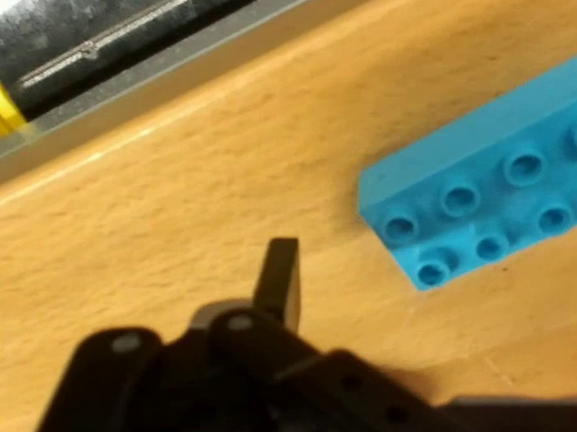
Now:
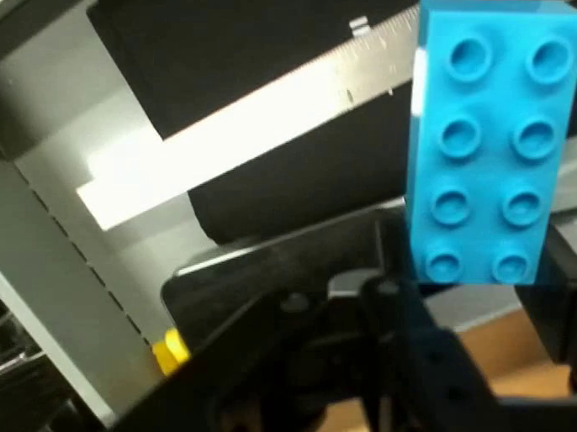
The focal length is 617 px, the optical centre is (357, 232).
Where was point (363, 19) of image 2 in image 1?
out of view
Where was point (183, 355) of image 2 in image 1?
[12, 113]
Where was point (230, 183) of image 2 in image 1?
out of view
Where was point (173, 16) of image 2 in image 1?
out of view
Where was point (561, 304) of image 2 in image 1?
on the gripper
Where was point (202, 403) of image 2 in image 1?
on the gripper
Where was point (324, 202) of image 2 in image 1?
out of view
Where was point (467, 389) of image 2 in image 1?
on the gripper
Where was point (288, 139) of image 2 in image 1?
out of view
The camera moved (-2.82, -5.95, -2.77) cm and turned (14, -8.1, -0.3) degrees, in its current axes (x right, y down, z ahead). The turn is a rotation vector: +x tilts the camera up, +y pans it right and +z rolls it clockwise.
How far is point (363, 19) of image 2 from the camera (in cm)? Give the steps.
In image 1: out of view, so can't triangulate
Depth ≈ 29.1 cm
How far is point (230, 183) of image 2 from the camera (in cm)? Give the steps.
In image 1: out of view, so can't triangulate
Depth ≈ 34.9 cm
